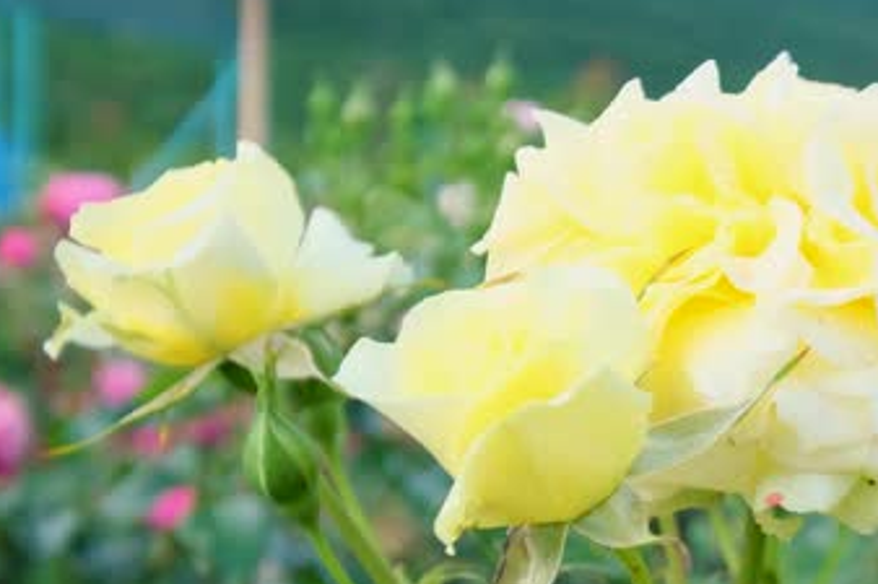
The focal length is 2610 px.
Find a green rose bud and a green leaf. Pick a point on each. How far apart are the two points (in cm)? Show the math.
Green rose bud: pixel (281, 465), depth ≈ 46.4 cm
Green leaf: pixel (697, 429), depth ≈ 43.3 cm
Difference across the image ≈ 7.4 cm
Depth difference = 46.4 - 43.3 = 3.1 cm
Total distance = √(difference across the image² + depth difference²) = √(7.4² + 3.1²) = 8.0 cm
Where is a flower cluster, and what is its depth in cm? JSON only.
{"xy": [816, 276], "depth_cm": 44.1}
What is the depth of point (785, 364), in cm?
43.4
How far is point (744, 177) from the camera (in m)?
0.450
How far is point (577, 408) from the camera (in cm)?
42.4
